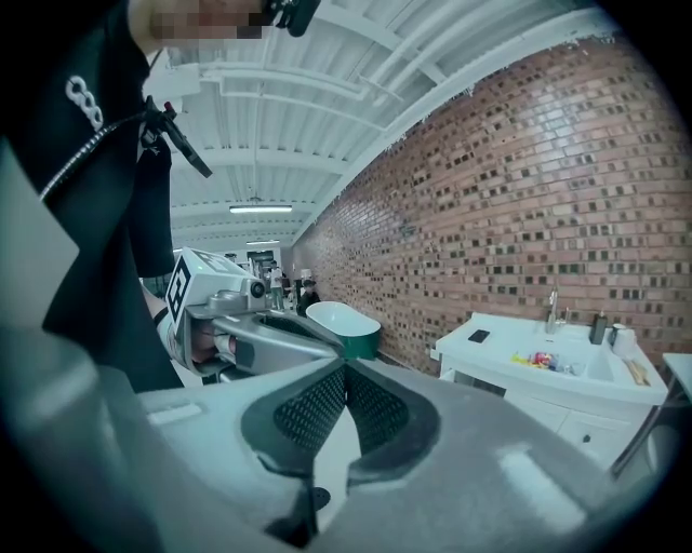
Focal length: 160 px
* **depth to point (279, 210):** 2.97 metres
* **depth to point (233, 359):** 0.11 metres
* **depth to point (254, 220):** 4.57 metres
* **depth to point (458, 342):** 0.69 metres
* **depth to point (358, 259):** 2.24 metres
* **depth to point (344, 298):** 2.75 metres
